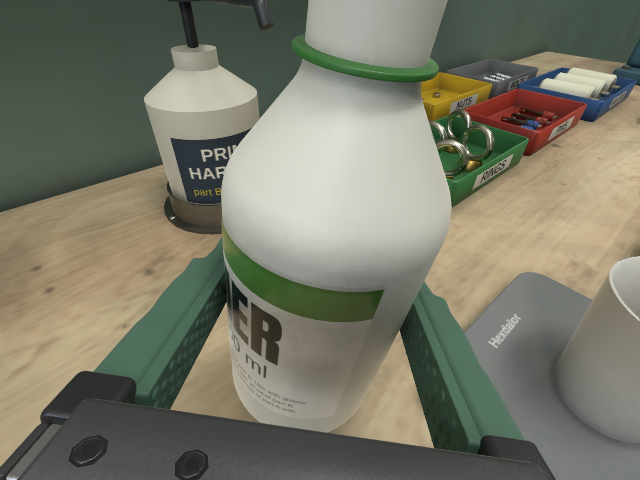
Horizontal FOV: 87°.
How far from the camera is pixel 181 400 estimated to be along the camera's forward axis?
223 mm

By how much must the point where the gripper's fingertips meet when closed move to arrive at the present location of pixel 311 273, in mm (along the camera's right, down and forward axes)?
(-2, 0, -86)

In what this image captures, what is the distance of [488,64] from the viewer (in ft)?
2.971

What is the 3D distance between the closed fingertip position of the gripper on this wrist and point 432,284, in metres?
0.178

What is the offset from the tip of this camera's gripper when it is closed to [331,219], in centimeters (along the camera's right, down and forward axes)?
(0.3, -1.3, -9.1)

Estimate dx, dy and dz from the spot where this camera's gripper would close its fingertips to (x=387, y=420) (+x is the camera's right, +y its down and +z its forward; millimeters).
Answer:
(43, 108, 47)

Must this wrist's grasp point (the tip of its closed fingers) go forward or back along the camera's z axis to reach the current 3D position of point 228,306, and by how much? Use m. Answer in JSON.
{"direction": "back", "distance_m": 0.045}

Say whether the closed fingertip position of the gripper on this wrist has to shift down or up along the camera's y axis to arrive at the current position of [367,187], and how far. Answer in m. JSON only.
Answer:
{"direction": "up", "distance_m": 0.020}

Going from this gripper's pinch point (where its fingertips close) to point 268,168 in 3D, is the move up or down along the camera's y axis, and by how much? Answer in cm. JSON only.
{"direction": "up", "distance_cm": 2.5}

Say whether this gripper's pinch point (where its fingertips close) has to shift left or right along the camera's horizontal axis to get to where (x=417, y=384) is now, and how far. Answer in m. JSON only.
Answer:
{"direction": "right", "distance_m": 0.031}

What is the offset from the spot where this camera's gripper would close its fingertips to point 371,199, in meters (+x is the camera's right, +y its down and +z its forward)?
(0.012, -0.017, -0.091)

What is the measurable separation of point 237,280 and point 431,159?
6.4 centimetres

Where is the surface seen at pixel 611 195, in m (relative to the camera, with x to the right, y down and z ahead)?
(0.381, -0.058, 0.438)

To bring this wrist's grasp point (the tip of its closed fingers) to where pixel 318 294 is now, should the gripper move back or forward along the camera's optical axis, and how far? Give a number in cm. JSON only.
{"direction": "back", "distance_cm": 8.3}

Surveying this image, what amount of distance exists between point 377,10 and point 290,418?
14.0 cm

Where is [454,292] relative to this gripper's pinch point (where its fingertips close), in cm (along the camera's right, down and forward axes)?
(12.1, 3.9, 13.4)

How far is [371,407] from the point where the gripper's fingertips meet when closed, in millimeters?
121

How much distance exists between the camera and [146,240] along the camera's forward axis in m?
0.351

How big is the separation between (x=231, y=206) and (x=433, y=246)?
55 millimetres

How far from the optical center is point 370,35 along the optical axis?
66 mm
